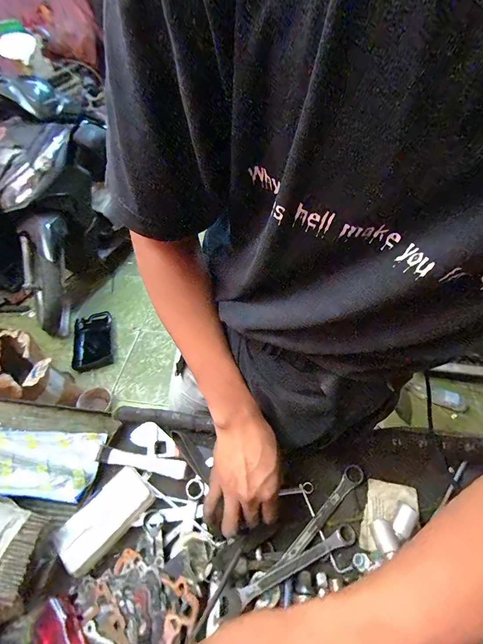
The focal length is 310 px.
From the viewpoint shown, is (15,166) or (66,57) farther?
(66,57)

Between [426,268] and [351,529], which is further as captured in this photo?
[351,529]

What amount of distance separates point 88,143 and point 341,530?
1860 mm

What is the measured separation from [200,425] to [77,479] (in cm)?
19.8

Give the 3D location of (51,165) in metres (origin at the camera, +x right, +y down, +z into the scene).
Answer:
(-0.800, -0.658, 1.310)

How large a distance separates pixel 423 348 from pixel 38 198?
1.565m

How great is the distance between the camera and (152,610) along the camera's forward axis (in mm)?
357

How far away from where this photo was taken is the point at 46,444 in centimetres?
50.9

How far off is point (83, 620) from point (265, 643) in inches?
10.72

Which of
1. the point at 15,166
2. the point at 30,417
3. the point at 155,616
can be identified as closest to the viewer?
the point at 155,616

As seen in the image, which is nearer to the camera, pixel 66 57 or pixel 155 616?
pixel 155 616

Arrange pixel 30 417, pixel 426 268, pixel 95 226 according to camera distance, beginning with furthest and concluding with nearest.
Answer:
pixel 95 226 → pixel 30 417 → pixel 426 268

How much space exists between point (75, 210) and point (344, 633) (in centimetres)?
174.0

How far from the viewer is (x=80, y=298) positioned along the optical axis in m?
1.643

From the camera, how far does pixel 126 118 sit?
229 mm

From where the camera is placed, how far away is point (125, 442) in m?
0.506

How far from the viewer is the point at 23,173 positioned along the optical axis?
125.4cm

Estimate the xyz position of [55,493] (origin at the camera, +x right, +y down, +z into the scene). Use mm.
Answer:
(-273, 252, 458)

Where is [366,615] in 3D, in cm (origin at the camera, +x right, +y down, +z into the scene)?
(8.9, 21.0, 22.3)

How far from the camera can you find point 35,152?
126.1cm

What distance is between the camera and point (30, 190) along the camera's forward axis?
1299 mm

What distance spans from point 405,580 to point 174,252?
340mm

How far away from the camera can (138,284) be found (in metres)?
1.781
